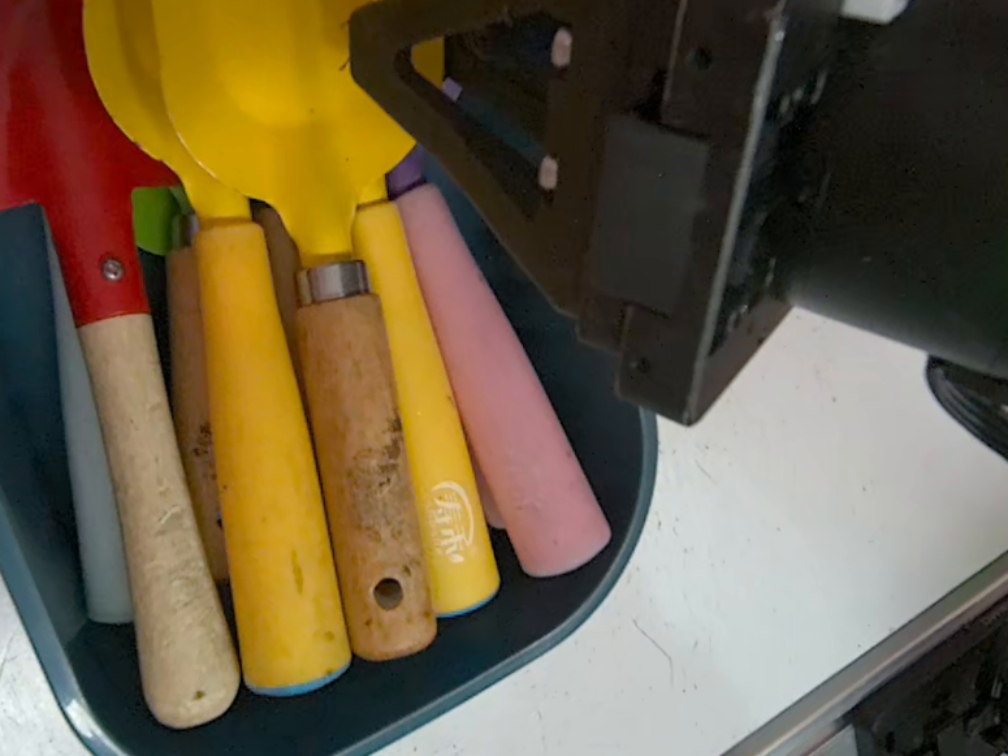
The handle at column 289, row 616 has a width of 2.2 cm.
